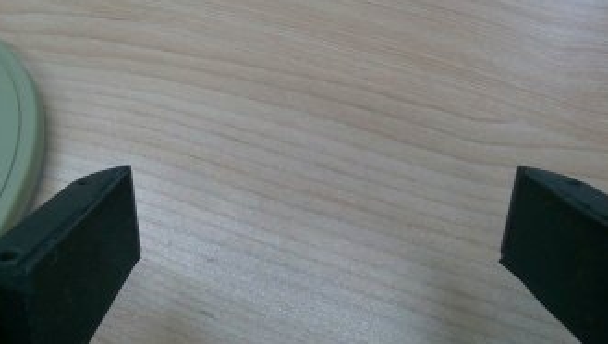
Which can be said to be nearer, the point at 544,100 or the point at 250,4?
the point at 544,100

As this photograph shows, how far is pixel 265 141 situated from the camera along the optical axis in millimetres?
137

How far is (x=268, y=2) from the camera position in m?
0.176

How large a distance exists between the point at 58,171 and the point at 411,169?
116 millimetres

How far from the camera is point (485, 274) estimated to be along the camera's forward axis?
115 mm

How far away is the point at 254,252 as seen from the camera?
11.7 cm

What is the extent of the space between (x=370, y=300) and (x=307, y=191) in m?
0.037

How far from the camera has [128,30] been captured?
0.165m

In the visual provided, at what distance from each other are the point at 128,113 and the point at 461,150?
117mm

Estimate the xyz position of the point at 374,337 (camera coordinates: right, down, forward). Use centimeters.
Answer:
(1.8, 4.2, 10.6)

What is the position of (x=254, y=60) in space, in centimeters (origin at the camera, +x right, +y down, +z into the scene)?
(-2.0, -4.4, 15.7)

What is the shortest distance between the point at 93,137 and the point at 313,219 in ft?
0.268

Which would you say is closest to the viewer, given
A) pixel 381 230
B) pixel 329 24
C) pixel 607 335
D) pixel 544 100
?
pixel 607 335

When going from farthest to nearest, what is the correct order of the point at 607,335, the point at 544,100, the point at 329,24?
1. the point at 329,24
2. the point at 544,100
3. the point at 607,335

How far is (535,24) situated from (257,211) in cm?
14.3

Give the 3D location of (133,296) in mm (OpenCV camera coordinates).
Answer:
(-46, 34, 109)

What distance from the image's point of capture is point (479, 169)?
5.23 inches

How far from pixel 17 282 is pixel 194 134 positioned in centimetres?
9.3

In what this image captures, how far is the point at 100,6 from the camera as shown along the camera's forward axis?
17.4 centimetres

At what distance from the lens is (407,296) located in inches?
4.38

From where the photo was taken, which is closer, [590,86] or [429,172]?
[429,172]

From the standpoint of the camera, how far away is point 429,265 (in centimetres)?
11.6

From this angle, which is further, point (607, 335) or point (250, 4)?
point (250, 4)
